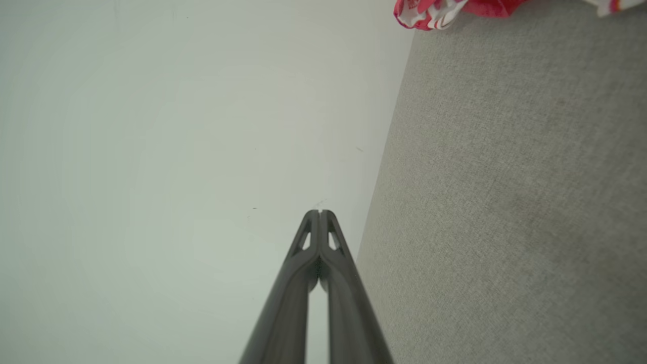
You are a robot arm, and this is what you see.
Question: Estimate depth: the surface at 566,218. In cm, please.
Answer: I'd say 12.0 cm.

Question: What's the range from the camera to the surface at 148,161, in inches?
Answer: About 17.0 in from the camera.

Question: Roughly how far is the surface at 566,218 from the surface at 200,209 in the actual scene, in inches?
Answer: 18.7 in or so.

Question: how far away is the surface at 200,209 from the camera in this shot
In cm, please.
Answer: Roughly 44.8 cm from the viewpoint.

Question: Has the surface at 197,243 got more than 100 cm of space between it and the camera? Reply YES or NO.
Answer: NO

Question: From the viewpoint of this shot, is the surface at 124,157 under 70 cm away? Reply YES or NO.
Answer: YES

